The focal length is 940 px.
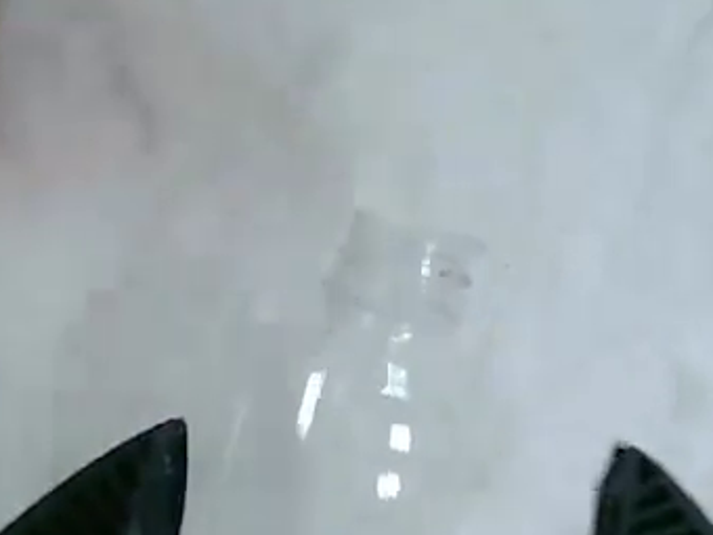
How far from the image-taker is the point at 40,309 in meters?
0.175

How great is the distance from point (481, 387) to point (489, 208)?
3.5 cm

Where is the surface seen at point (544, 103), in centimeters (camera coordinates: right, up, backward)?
(3.4, 3.0, -18.2)

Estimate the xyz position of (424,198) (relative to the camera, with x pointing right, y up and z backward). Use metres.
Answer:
(0.013, 0.013, -0.182)

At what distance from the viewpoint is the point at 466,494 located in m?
0.193

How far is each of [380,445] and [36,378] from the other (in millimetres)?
69

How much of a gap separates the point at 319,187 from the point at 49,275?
0.175 ft

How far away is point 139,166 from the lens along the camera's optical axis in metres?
0.173

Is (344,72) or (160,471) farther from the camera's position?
(344,72)

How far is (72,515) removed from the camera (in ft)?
0.365

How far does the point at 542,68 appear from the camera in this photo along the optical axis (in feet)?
0.594

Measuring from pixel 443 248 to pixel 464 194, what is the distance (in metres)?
0.011

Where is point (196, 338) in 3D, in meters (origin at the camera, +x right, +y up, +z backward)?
(-0.031, -0.014, -0.180)

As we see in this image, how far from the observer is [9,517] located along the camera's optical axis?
180 mm

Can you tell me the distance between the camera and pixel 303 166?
0.582 feet

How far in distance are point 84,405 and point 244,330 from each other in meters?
0.034

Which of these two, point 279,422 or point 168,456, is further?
point 279,422

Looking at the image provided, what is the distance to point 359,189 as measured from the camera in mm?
180

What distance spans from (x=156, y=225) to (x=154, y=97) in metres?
0.023

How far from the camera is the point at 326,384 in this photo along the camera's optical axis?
0.605 feet

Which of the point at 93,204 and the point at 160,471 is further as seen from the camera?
the point at 93,204
